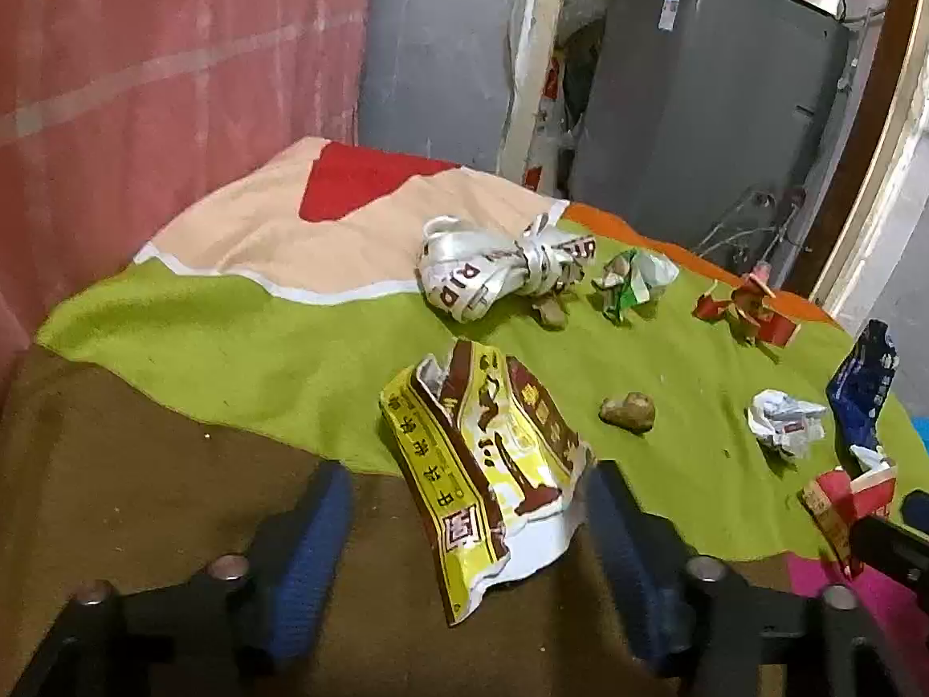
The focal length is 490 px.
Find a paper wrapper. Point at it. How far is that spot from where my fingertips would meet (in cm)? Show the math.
Where the fingertips would meet: pixel (462, 473), depth ≈ 13.1 cm
Paper wrapper: pixel (471, 490), depth ≈ 11.7 cm
Forward = object depth − fingertip depth = 11.7 − 13.1 = -1.4 cm
Right of the fingertips ≈ 0.2 cm
Down from the fingertips ≈ 0.1 cm
Straight-line distance = √(forward² + right² + down²) = √((-1.4)² + 0.2² + 0.1²) = 1.4 cm
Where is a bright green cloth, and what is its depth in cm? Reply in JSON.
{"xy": [213, 348], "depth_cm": 13.6}
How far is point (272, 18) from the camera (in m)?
0.233
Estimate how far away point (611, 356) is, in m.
0.227
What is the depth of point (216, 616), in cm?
6.2
